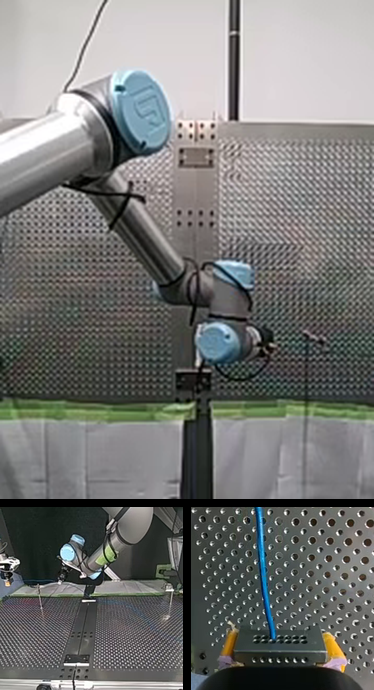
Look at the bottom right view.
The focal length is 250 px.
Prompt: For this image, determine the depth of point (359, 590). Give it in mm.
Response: I'd estimate 301 mm.

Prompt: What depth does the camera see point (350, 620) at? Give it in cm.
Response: Depth: 31.9 cm.

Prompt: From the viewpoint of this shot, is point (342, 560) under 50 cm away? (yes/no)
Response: Yes.

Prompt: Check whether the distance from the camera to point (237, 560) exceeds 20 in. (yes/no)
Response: No.

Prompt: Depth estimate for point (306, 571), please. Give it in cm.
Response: Point (306, 571) sits about 30.9 cm away.

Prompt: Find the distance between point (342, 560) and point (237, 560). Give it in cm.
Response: My estimate is 13.3 cm.

